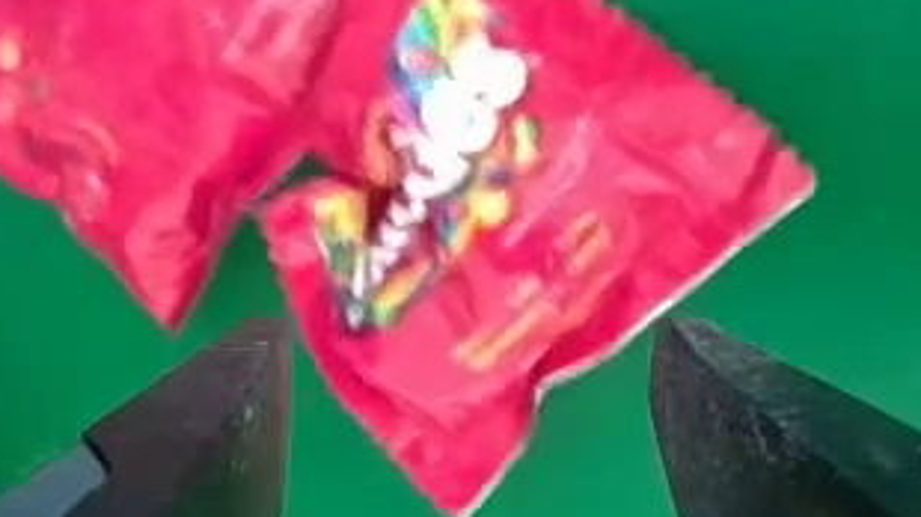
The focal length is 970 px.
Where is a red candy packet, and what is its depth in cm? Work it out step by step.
Pixel: (565, 176)
Endpoints: (304, 331), (632, 21)
Size in the image = sqrt((632 - 304)^2 + (331 - 21)^2) = 451 px
Real size ≈ 6.9 cm
Distance from the camera = focal length * real size / size in the image = 970 * 6.9 / 451 = 14.8 cm
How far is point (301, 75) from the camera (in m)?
0.152
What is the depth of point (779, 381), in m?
0.088
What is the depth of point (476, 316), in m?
0.149
